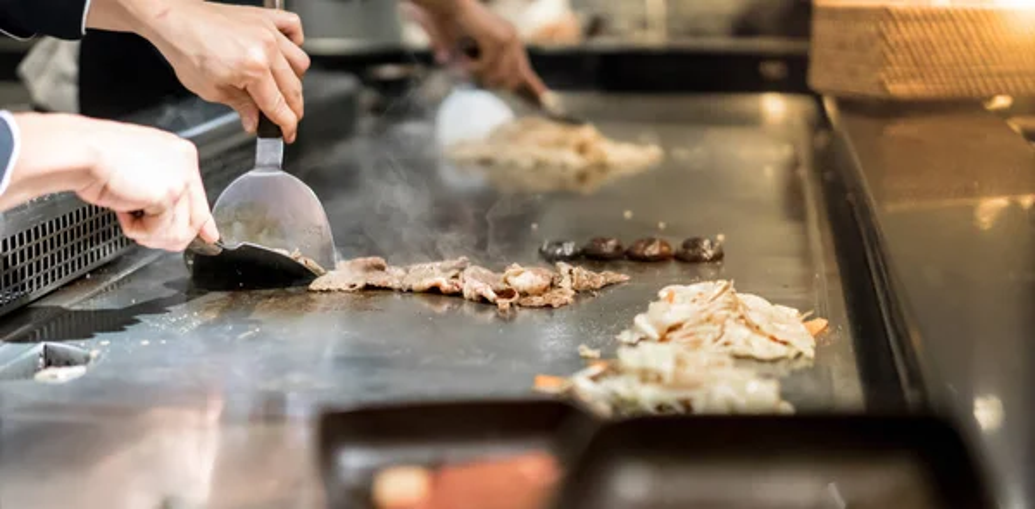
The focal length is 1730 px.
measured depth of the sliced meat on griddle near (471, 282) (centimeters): 148.1
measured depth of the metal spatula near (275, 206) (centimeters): 153.6
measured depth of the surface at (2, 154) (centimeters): 116.0
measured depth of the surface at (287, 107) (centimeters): 148.3
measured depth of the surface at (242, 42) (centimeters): 143.1
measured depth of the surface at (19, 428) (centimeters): 115.2
